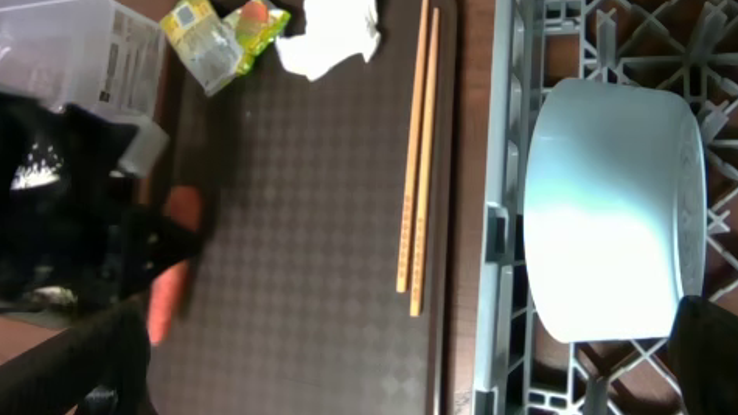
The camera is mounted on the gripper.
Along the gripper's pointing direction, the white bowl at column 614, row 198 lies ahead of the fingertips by 8.1 centimetres.
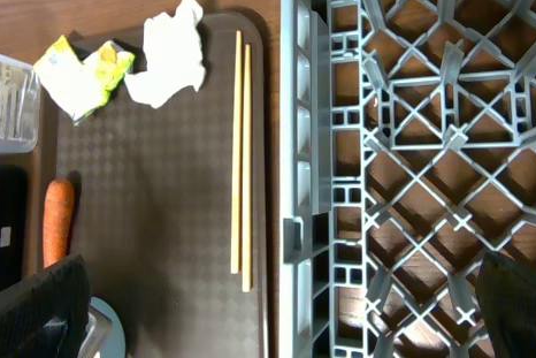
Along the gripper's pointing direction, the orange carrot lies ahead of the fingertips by 28.7 centimetres.
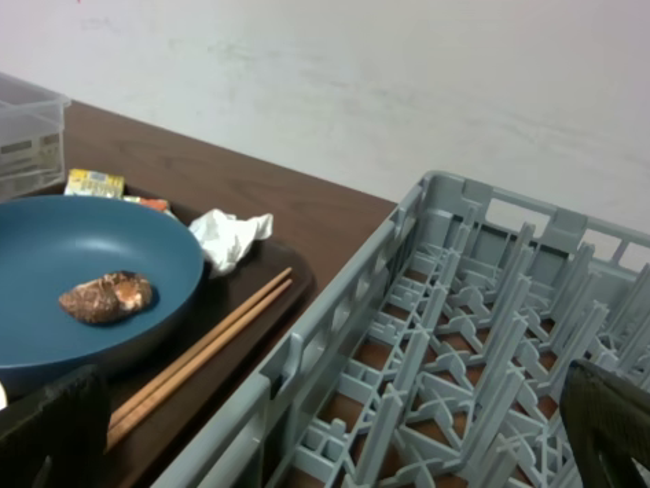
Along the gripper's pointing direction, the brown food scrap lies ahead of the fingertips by 19.6 centimetres.
